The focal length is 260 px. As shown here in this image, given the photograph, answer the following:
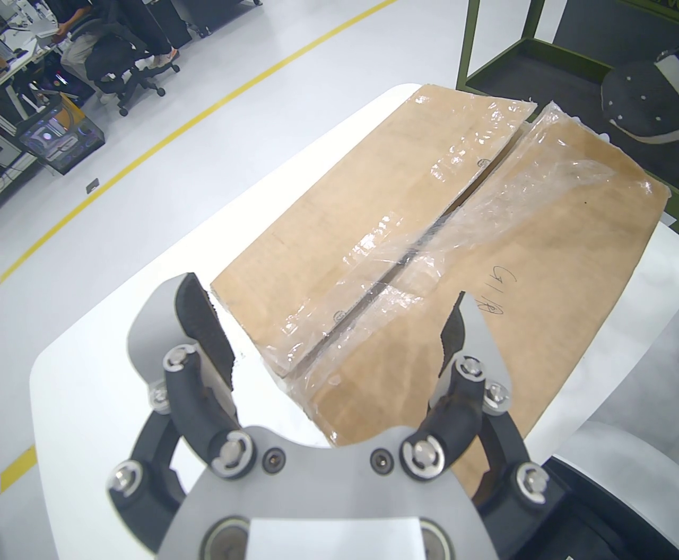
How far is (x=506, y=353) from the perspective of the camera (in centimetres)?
15.7

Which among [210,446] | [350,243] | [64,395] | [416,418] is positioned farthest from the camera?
[64,395]

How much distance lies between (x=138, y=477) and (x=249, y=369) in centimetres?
30.9

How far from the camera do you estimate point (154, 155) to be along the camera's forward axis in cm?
173.3

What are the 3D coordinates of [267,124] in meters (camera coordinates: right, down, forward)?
(-0.405, -1.014, 1.604)

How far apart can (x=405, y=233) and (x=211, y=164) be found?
171.8cm

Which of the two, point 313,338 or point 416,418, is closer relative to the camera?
point 416,418

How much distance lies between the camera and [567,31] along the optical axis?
3.095ft

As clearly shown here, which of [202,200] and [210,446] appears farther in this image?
[202,200]

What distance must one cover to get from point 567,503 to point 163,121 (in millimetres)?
2882

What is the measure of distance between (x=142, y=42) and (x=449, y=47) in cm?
246.9

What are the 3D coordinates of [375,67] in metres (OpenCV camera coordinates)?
(0.307, -1.433, 1.628)

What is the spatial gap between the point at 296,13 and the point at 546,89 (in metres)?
2.729

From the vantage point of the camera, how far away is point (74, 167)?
1930mm

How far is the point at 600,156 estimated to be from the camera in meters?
0.188

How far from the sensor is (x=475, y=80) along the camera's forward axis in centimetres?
69.9

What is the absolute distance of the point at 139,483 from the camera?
6.2 cm

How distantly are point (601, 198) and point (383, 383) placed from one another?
8.64 inches

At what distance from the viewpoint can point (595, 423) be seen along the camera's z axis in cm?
52.9

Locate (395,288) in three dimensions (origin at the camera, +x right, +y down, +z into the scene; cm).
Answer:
(4.8, 0.4, 18.5)

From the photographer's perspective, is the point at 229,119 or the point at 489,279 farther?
the point at 229,119

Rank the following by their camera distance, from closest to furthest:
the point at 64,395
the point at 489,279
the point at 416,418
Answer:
the point at 416,418 → the point at 489,279 → the point at 64,395

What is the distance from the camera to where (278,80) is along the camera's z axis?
179.5cm
